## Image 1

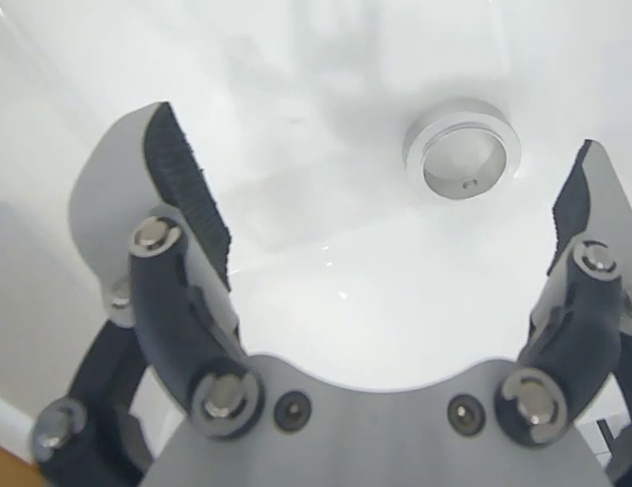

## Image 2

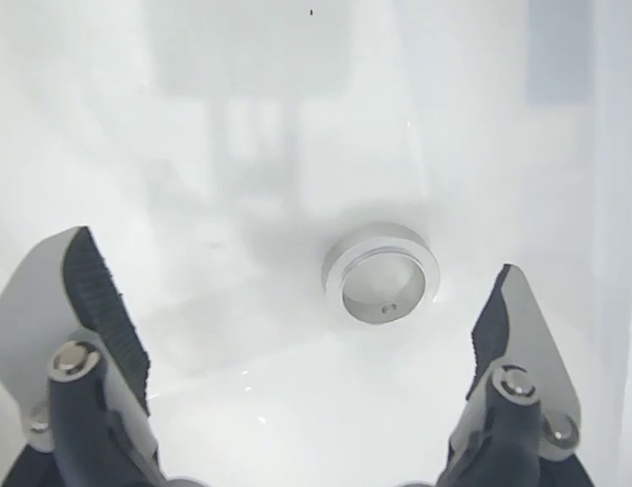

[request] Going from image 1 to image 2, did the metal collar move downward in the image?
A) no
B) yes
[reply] B
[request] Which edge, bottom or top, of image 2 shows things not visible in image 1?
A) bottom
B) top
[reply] B
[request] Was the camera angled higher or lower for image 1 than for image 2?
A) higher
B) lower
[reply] B
